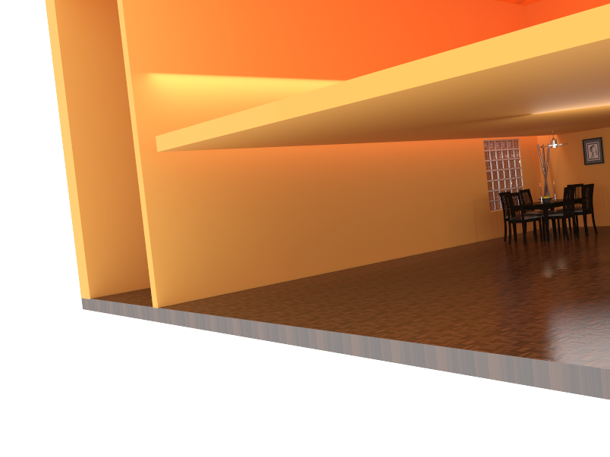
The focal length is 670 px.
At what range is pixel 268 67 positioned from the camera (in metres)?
8.70

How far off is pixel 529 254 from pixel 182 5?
540 centimetres

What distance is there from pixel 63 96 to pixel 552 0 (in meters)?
8.54

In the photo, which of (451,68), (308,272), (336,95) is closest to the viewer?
(451,68)

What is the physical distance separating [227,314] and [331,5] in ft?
16.3

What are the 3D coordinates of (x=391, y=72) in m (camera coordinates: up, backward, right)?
(1.05, -4.49, 0.58)

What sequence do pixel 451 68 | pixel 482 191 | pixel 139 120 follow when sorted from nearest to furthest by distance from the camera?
pixel 451 68 < pixel 139 120 < pixel 482 191

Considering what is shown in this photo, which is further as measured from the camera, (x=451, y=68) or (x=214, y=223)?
(x=214, y=223)

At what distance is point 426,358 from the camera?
14.9 ft

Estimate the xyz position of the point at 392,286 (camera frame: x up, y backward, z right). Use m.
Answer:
(-0.64, -7.29, 0.95)

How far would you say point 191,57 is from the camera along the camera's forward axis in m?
8.01

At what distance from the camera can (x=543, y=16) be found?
12131mm

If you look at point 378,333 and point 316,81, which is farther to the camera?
point 316,81

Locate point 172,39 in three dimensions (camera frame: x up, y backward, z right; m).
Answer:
(2.20, -7.87, -1.54)

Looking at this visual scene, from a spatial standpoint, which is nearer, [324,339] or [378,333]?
[378,333]

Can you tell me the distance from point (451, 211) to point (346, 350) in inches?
244

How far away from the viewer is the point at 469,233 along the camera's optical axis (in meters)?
11.2

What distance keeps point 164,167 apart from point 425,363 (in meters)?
4.33

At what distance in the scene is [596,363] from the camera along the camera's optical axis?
3653 millimetres

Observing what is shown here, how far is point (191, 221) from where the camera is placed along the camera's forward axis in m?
7.96

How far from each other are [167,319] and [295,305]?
63.6 inches

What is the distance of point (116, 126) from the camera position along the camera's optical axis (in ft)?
31.3

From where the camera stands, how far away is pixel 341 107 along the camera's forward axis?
16.6 feet
